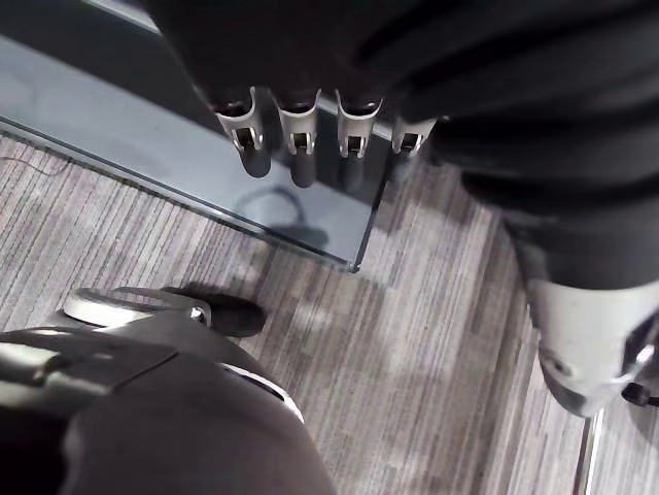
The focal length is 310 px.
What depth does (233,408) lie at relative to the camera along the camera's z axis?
0.406ft

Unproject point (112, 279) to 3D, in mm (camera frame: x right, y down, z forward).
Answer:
(-365, 38, 505)

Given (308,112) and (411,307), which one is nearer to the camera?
(308,112)

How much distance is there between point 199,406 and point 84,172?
1.857ft

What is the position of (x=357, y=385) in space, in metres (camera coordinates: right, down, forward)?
(0.038, 0.251, 0.611)

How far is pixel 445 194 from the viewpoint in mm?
726

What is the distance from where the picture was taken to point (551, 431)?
74.6cm

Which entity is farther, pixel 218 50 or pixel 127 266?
pixel 127 266

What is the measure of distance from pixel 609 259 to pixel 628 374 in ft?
0.177

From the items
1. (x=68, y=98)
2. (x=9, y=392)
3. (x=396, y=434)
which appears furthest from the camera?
(x=396, y=434)

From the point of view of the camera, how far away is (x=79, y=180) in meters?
0.504

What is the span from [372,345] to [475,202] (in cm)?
42.0

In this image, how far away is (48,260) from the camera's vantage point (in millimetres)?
482

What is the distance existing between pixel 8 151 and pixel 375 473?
2.737ft

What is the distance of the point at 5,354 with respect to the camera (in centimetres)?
10.9

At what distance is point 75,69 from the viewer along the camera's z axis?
1.275 feet

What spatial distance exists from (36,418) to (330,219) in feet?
1.342

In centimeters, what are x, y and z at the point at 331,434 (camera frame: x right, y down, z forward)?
(-1.4, 33.3, 58.6)

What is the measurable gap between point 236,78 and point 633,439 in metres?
1.224

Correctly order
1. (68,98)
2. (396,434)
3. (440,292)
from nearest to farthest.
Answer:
1. (68,98)
2. (396,434)
3. (440,292)

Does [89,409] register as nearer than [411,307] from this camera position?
Yes

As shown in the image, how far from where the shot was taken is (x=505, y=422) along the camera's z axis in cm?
70.6

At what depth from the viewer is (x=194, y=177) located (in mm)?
420
